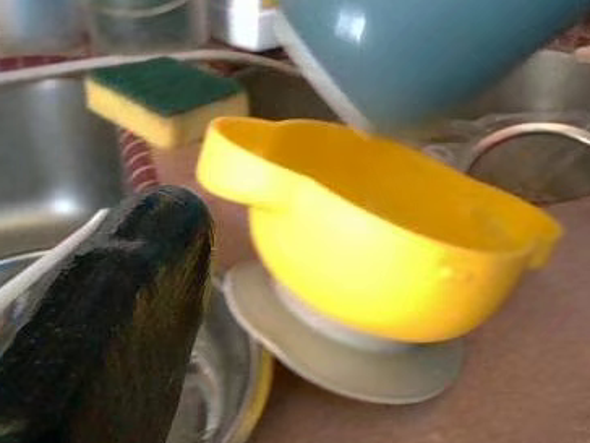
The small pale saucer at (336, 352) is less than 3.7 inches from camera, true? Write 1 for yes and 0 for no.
0

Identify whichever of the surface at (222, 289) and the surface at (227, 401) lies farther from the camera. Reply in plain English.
Looks like the surface at (222, 289).

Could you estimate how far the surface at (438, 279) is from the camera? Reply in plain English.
The depth is 7.9 inches.

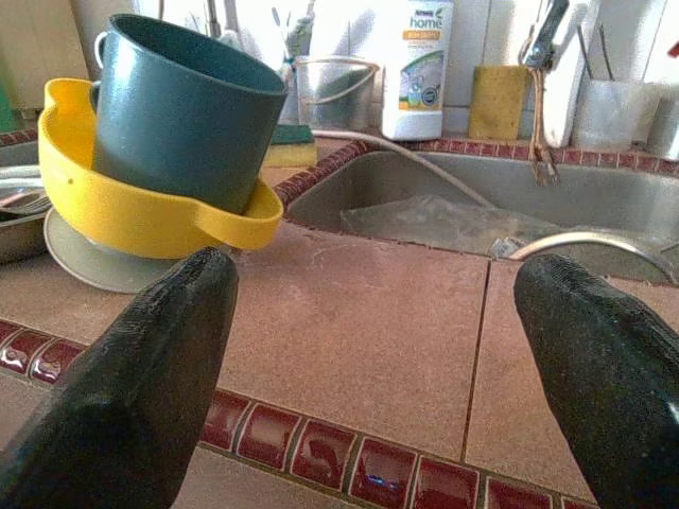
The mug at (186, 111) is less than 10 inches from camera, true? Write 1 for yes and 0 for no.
1

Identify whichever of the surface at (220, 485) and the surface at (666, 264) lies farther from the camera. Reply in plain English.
Looks like the surface at (666, 264).

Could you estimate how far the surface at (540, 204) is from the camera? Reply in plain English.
The depth is 20.3 inches.

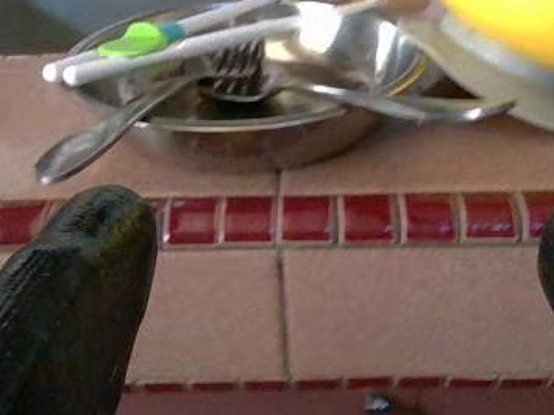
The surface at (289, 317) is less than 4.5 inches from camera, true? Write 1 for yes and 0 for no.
0

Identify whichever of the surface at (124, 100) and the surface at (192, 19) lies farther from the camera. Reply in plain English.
Looks like the surface at (192, 19).

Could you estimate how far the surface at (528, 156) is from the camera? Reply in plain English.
The depth is 8.8 inches.

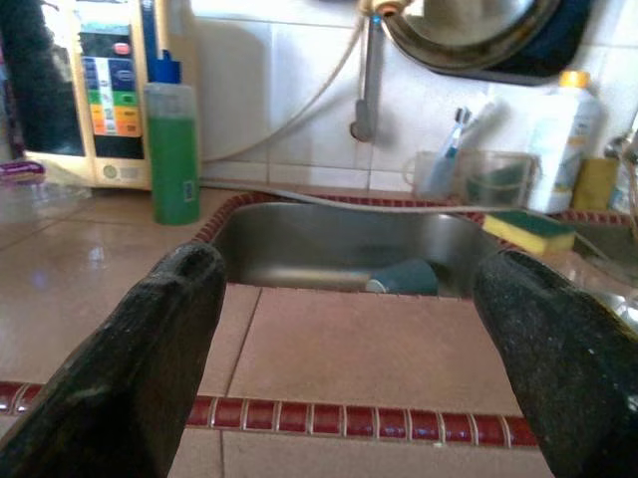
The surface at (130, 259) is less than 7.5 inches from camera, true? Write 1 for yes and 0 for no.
0

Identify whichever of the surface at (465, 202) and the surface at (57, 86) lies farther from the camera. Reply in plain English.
Looks like the surface at (465, 202).

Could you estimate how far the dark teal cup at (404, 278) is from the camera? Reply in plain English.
The depth is 23.5 inches.

